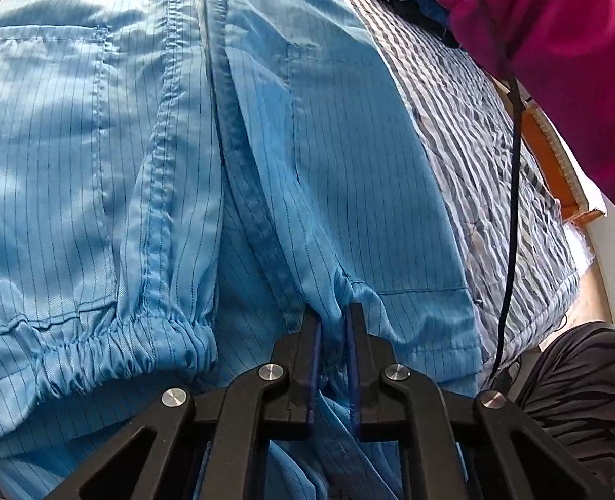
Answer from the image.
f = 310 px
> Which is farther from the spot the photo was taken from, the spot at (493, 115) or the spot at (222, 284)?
spot at (493, 115)
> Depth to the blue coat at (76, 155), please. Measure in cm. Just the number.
10.2
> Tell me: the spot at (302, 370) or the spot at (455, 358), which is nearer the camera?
spot at (302, 370)
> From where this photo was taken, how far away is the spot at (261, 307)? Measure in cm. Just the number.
12.6
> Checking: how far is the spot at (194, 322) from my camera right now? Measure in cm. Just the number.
9.4
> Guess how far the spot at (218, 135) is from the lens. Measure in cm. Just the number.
13.1
